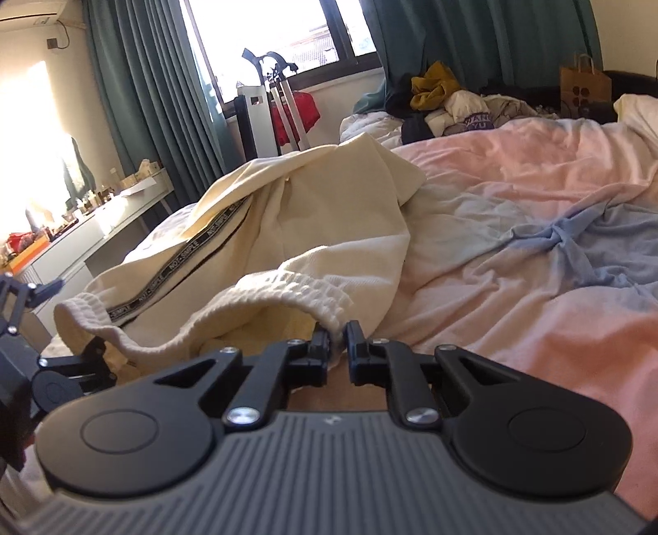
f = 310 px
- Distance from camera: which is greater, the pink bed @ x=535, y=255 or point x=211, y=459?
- the pink bed @ x=535, y=255
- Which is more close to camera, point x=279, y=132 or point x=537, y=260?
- point x=537, y=260
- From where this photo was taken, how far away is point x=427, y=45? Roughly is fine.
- 1178 mm
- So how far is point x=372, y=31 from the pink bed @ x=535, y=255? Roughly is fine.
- 1350 mm
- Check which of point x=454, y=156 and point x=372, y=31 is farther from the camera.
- point x=372, y=31
